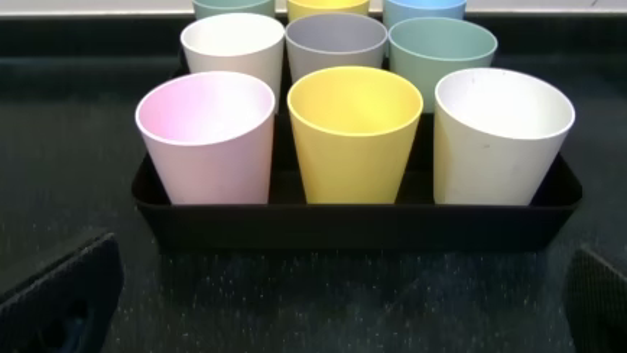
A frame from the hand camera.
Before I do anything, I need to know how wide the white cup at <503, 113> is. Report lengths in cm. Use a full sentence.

Measured across, the white cup at <503, 113> comes to 6.5cm.

